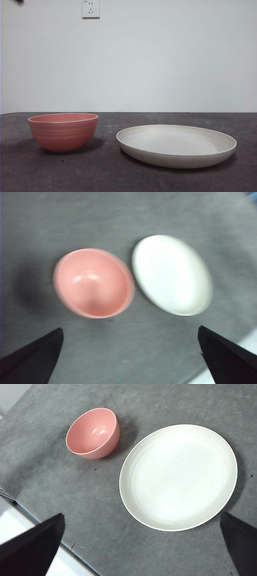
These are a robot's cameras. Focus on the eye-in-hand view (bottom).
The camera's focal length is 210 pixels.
the bowl at (x=92, y=433) distance from fingertips: 41.0 cm
the plate at (x=178, y=476) L/R: Right
the plate at (x=178, y=476) depth: 37.7 cm
